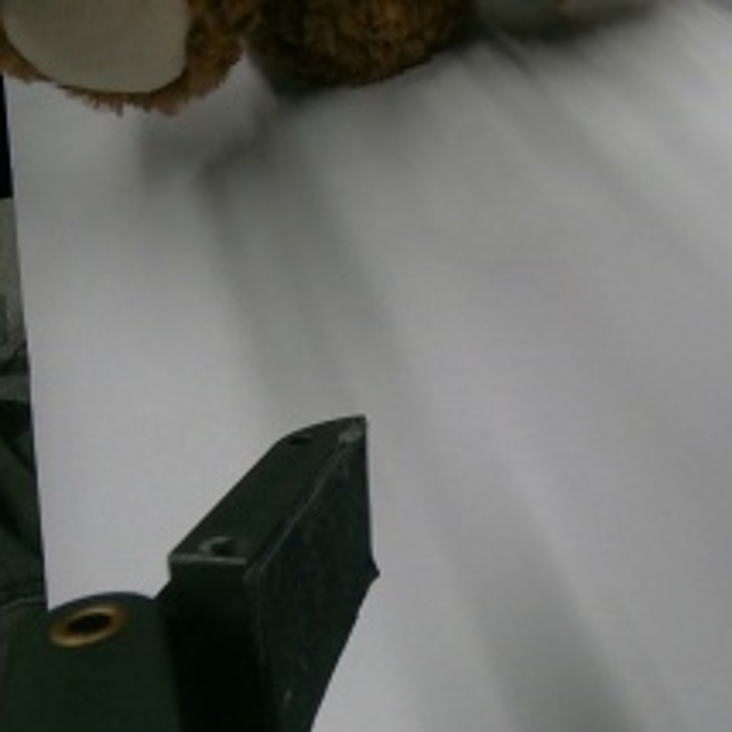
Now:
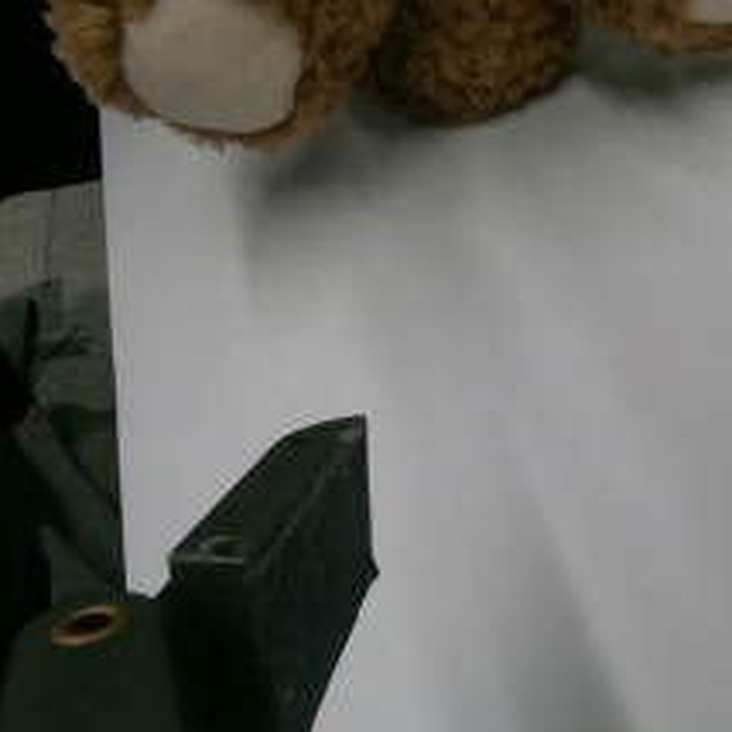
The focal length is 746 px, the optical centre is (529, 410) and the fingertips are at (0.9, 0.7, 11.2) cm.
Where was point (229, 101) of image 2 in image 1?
[121, 60]
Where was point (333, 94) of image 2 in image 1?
[225, 48]
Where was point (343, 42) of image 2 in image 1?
out of view
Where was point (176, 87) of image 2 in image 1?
[64, 46]
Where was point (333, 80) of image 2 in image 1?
[224, 33]
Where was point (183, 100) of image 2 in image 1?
[73, 60]
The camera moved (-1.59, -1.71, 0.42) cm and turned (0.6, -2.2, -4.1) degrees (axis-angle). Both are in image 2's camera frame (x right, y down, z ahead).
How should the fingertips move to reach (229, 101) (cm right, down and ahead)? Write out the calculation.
Same point in image 1: (121, 60)
Lens distortion: small
With the camera's turn undone = (121, 60) rotated by (-0.6, 2.2, 4.1) degrees = (184, 50)
Parallax in y = 50 − 101 = -51 px
Pixels from centre = 50 − 410 = -360 px
Depth = (focal length × move down − pixels from centre × move ahead) / parallax = (746 × (-1.71) − (-360) × 0.42) / (-51) = (-1275.66 − (-151.2)) / (-51) = -1124.46 / (-51) = 22.0 cm
Right of the camera = (x − centre x) × depth / focal length = (229 − 529) × 22.0 / 746 = -8.8 cm
Down from the camera = (y − centre y) × depth / focal length = (101 − 410) × 22.0 / 746 = -9.1 cm
From the fingertips = (right, down, depth) − fingertips = (-8.8, -9.1, 22.0) − (0.9, 0.7, 11.2) = (-9.7, -9.8, 10.8) cm
Between the fingers? no
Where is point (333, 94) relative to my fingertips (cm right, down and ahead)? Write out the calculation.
Same point in image 1: (225, 48)
Lens distortion: small
With the camera's turn undone = (225, 48) rotated by (-0.6, 2.2, 4.1) degrees = (285, 43)
Parallax in y = 43 − 94 = -51 px
Pixels from centre = 43 − 410 = -367 px
Depth = (focal length × move down − pixels from centre × move ahead) / parallax = (746 × (-1.71) − (-367) × 0.42) / (-51) = (-1275.66 − (-154.14)) / (-51) = -1121.52 / (-51) = 22.0 cm
Right of the camera = (x − centre x) × depth / focal length = (333 − 529) × 22.0 / 746 = -5.8 cm
Down from the camera = (y − centre y) × depth / focal length = (94 − 410) × 22.0 / 746 = -9.3 cm
From the fingertips = (right, down, depth) − fingertips = (-5.8, -9.3, 22.0) − (0.9, 0.7, 11.2) = (-6.7, -10.0, 10.8) cm
Between the fingers? no
